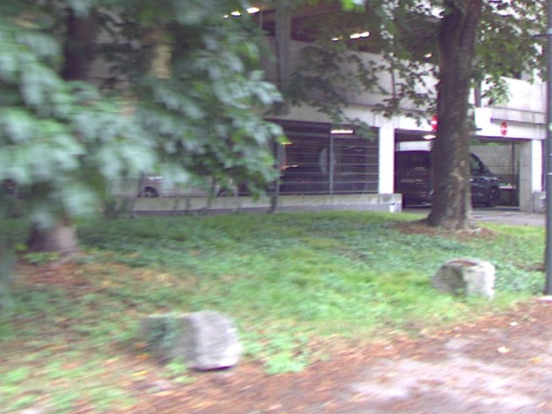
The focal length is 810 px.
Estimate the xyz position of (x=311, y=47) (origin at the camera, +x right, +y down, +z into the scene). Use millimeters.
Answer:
(587, -2690, 14313)

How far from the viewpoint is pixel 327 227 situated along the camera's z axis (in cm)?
1359

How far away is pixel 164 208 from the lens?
47.0 feet

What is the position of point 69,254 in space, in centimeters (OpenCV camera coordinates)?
(-201, 46, 777)

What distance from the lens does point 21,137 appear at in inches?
166

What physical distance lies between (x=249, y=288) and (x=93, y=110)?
11.4ft

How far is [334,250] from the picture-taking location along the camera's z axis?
10.6 metres

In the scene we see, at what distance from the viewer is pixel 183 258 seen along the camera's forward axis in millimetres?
8474

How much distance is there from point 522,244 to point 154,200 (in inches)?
234

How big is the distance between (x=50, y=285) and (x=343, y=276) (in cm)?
316

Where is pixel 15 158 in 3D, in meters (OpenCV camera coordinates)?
(-1.36, -0.24, 4.10)

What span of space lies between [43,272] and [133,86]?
267cm

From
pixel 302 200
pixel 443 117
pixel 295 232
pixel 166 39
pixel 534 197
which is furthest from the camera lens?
pixel 534 197

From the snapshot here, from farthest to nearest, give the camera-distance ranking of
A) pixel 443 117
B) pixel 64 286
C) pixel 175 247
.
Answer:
pixel 443 117
pixel 175 247
pixel 64 286

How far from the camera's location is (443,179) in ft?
45.6

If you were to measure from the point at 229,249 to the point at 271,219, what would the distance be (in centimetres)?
438

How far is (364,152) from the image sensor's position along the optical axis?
19.7 metres

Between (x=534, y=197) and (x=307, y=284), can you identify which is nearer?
(x=307, y=284)

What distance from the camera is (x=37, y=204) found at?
4334 mm

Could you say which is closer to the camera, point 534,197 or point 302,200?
point 302,200

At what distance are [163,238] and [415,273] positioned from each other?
3.14 meters

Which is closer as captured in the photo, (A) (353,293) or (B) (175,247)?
(A) (353,293)

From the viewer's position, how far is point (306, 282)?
27.8 ft
